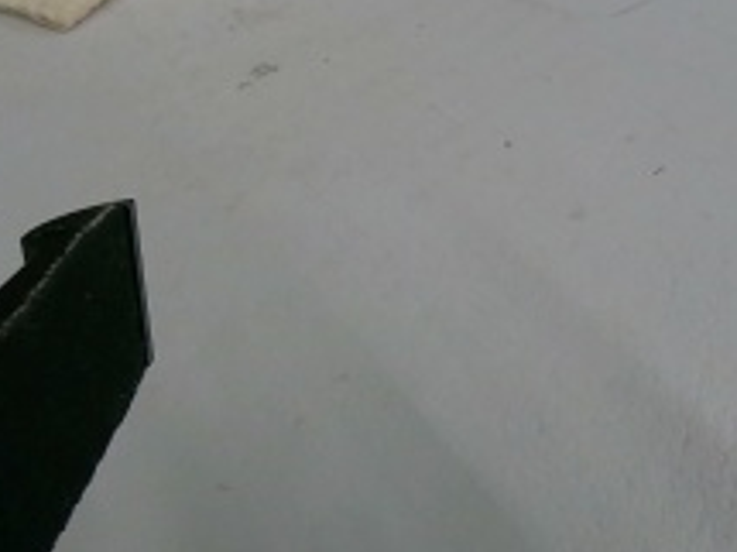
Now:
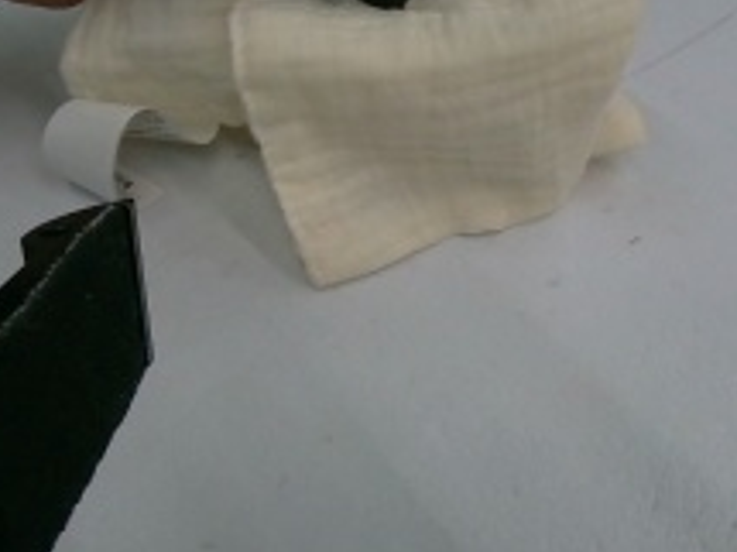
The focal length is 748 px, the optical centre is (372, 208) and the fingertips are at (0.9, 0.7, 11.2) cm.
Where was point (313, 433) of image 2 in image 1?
[327, 370]
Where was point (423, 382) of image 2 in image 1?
[441, 316]
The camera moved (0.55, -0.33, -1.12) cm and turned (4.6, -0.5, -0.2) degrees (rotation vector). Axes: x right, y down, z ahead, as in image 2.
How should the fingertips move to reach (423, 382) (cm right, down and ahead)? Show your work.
Match in image 1: (441, 316)
Lens distortion: small
Without the rotation = (441, 316) rotated by (-4.6, 0.5, 0.2) degrees = (448, 379)
Disparity in x = 448 - 423 = 25 px
Pixels from centre = 448 - 372 = 76 px
Depth = (focal length · move right - pixels from centre · move ahead) / disparity = (748 · 0.55 - 76 · (-1.12)) / 25 = (411.4 - (-85.12)) / 25 = 496.52 / 25 = 19.9 cm
Right of the camera = (x - centre x) · depth / focal length = (423 - 372) · 19.9 / 748 = 1.4 cm
Down from the camera = (y - centre y) · depth / focal length = (382 - 208) · 19.9 / 748 = 4.6 cm
Offset = (right, down, depth) - fingertips = (1.4, 4.6, 19.9) - (0.9, 0.7, 11.2) = (0.5, 3.9, 8.7) cm
Would closing now pinch that exact spot? no
